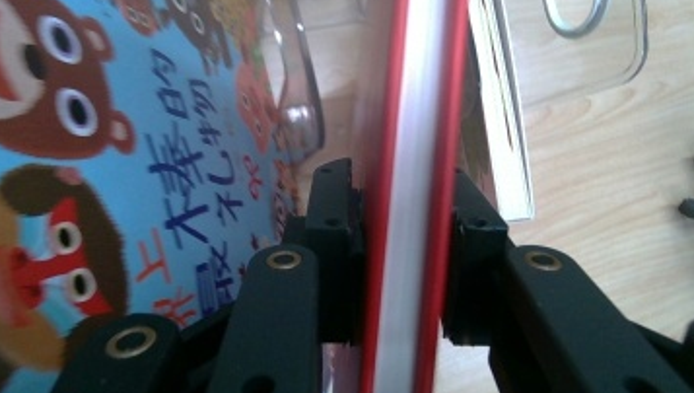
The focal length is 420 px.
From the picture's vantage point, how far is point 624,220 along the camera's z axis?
37.2cm

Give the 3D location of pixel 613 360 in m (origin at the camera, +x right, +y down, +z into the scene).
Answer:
(0.033, 0.020, 0.052)

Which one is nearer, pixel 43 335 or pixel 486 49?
pixel 43 335

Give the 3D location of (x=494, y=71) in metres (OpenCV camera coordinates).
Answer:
(0.069, -0.058, 0.195)

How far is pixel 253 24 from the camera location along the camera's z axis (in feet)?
0.937

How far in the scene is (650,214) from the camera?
379 mm

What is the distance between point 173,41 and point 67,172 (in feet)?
0.288

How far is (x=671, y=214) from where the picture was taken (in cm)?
38.5

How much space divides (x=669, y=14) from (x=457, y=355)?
37.0 cm

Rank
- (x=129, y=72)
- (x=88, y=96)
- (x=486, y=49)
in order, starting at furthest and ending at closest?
(x=486, y=49) → (x=129, y=72) → (x=88, y=96)

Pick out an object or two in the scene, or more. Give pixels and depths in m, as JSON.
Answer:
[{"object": "red book", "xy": [409, 197], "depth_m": 0.073}, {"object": "blue book", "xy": [78, 150], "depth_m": 0.104}]

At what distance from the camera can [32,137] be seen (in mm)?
92

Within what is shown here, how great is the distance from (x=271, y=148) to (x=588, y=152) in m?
0.277

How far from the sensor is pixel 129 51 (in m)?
0.135

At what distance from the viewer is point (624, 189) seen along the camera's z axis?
0.373 meters

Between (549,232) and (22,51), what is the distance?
1.181 ft

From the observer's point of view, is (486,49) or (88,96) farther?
(486,49)

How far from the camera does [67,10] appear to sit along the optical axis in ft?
0.368
